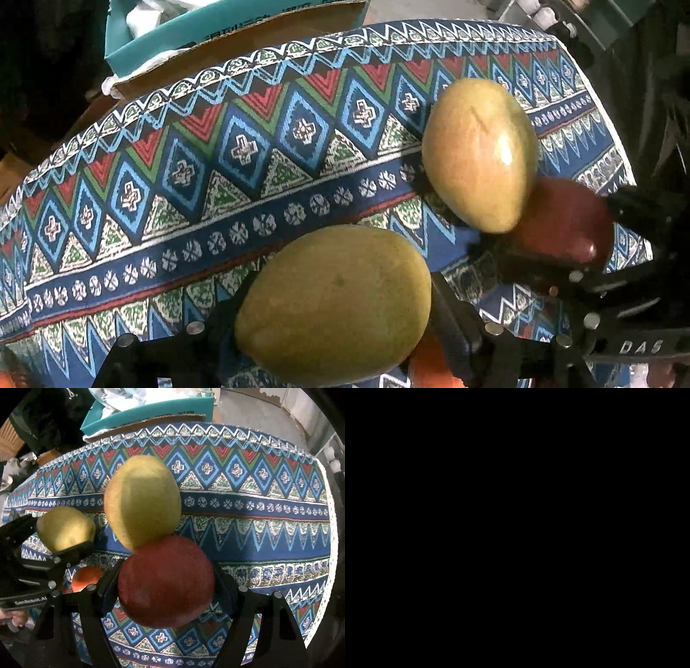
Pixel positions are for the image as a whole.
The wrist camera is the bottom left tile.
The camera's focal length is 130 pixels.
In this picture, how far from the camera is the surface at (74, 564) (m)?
0.101 meters

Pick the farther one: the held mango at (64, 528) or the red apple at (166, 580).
The held mango

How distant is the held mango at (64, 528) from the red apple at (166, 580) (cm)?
11.6 centimeters

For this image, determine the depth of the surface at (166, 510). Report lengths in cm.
9.7 centimeters

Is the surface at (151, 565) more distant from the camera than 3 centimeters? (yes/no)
Yes

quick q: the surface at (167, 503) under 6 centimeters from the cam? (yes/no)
No

